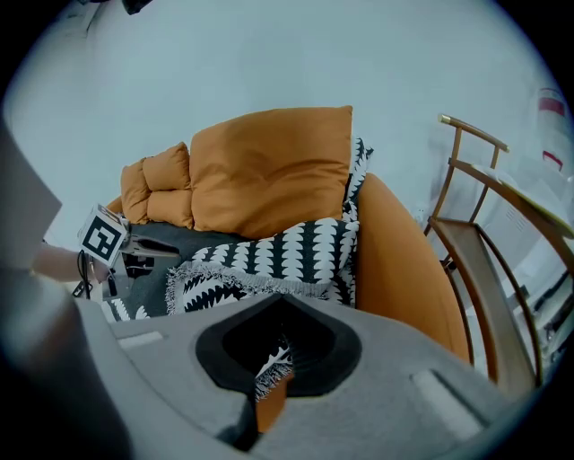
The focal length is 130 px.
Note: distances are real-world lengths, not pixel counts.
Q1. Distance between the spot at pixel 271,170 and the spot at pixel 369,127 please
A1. ~349 mm

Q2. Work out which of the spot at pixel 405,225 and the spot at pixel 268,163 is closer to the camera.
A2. the spot at pixel 405,225

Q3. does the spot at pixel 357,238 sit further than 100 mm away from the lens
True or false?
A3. true

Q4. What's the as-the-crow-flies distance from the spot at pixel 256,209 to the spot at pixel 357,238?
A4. Around 248 mm.

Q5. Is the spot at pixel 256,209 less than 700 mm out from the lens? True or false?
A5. true

